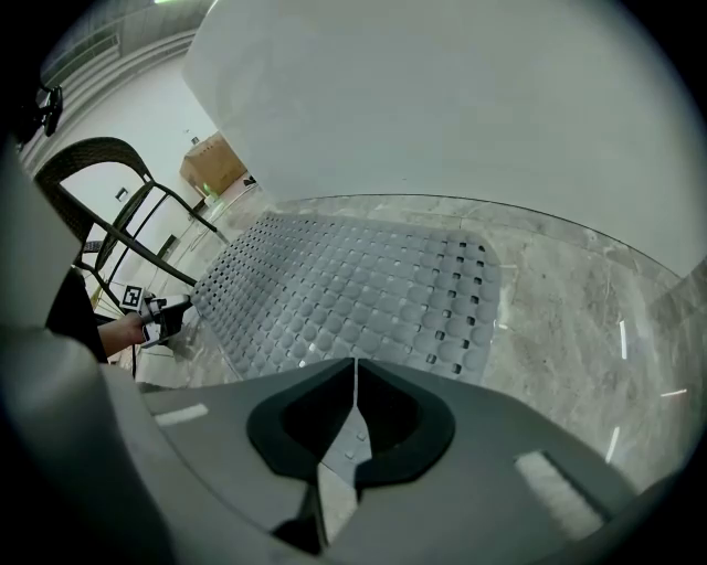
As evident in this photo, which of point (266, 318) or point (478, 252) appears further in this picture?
point (266, 318)

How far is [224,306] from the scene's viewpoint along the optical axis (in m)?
0.341

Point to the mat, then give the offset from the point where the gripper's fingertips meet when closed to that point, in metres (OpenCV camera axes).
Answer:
(354, 287), offset (0.002, -0.038, 0.142)

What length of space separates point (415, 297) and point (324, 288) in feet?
0.466

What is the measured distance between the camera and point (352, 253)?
0.287m

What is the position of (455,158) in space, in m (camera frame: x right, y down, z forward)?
(0.166, -0.202, 0.223)

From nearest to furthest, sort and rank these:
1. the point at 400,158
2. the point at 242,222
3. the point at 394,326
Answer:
the point at 394,326 < the point at 400,158 < the point at 242,222

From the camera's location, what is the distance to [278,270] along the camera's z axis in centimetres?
33.1

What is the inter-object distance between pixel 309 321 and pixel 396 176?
1.045 feet

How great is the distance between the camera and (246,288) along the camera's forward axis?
34.2 centimetres

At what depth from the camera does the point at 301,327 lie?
0.242m

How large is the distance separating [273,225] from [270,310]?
289 millimetres

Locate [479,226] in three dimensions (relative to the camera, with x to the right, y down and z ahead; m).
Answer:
(0.202, -0.084, 0.233)

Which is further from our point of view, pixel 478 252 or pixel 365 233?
pixel 365 233

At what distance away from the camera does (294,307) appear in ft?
0.875

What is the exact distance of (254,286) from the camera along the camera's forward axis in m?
0.335

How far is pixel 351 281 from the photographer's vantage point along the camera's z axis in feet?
0.837

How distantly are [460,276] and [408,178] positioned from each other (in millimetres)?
222
